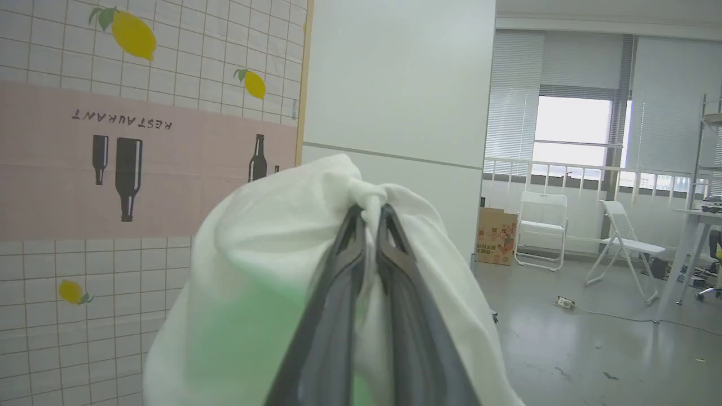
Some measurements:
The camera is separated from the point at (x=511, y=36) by 3.5 metres.
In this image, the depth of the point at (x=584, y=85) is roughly 3.3 metres.
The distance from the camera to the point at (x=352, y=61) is 1.2 metres.
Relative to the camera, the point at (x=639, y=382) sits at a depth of 1.1 metres.
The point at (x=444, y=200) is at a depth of 1.5 metres.
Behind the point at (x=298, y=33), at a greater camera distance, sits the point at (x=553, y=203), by 2.4 metres.
